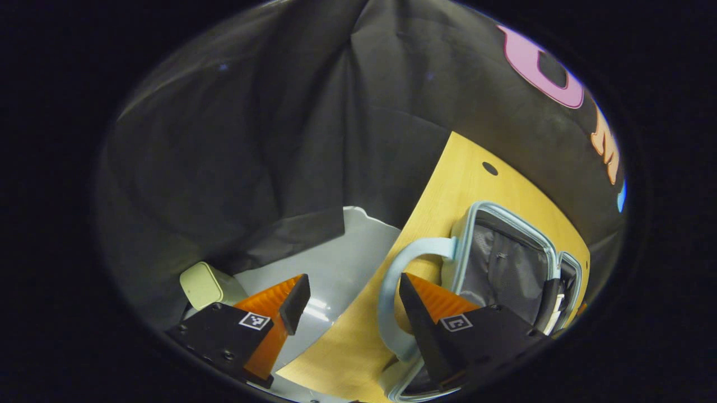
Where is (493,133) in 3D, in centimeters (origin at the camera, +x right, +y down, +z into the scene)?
(41.5, -25.2, 39.3)

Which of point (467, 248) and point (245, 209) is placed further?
point (245, 209)

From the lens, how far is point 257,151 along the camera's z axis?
1.298 ft

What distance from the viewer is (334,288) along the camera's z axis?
2.585 feet

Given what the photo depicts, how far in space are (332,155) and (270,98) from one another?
1.029 feet

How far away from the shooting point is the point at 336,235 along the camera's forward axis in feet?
3.08

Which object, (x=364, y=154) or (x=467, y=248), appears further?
(x=364, y=154)

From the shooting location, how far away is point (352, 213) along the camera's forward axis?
3.387 ft

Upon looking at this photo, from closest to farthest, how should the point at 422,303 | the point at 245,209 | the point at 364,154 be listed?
the point at 422,303, the point at 245,209, the point at 364,154

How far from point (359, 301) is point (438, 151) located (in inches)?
23.24

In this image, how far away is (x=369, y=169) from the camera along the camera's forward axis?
75.7 cm

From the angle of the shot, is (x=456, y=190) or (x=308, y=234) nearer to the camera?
(x=456, y=190)

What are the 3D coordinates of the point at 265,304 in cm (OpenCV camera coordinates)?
(-5.6, 6.8, 8.2)

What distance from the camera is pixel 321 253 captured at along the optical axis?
879mm

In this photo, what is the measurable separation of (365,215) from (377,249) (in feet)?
0.80

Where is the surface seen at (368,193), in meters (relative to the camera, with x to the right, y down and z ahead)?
(0.052, -0.065, 0.888)

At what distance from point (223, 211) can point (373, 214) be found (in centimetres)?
76.5

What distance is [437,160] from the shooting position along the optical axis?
1.938 ft

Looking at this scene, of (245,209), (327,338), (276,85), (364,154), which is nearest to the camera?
(327,338)

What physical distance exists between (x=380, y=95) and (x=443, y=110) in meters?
0.20

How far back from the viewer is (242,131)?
1.050ft

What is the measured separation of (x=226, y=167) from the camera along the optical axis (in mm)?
349

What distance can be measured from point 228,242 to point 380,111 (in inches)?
29.25
